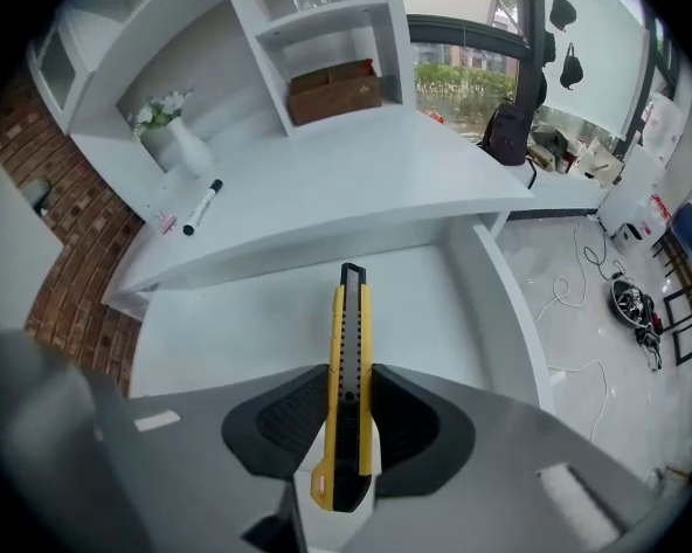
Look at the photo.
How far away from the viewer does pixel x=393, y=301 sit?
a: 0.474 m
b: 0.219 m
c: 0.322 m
b
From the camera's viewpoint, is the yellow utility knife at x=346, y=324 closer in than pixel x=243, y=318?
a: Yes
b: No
a
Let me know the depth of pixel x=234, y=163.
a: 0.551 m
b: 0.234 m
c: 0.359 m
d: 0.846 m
c
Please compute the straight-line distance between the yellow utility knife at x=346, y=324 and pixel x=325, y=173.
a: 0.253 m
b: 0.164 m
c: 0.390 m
b
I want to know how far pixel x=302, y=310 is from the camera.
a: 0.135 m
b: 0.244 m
b
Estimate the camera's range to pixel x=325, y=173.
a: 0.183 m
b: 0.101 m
a
